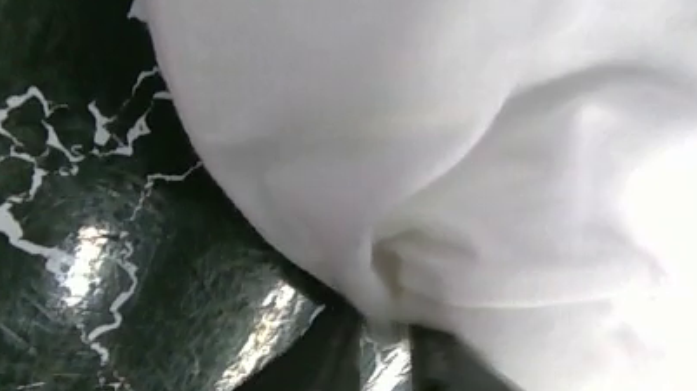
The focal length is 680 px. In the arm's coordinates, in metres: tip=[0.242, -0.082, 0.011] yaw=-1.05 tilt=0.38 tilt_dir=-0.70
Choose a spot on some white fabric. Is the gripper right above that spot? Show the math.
White fabric: pixel (570, 79)
Where the gripper would land: (377, 302)
Error right in the picture ≈ 0.039 m
Error up in the picture ≈ 0.050 m
Picture right, in the arm's axes = (cos(yaw), sin(yaw)) = (cos(-1.05), sin(-1.05)) = (0.498, -0.867)
Picture up, in the arm's axes = (-sin(yaw), cos(yaw)) = (0.867, 0.498)
Move = error right * picture right + error up * picture up = 0.039 * (0.498, -0.867) + 0.050 * (0.867, 0.498) = (0.063, -0.009) m
Goal = tip + move = (0.242, -0.082) + (0.063, -0.009) = (0.305, -0.091) m
Distance to move = sqrt(0.063^2 + (-0.009)^2) = 0.064 m
Lined up (within 0.02 m)? 0.064 >= 0.02, so no
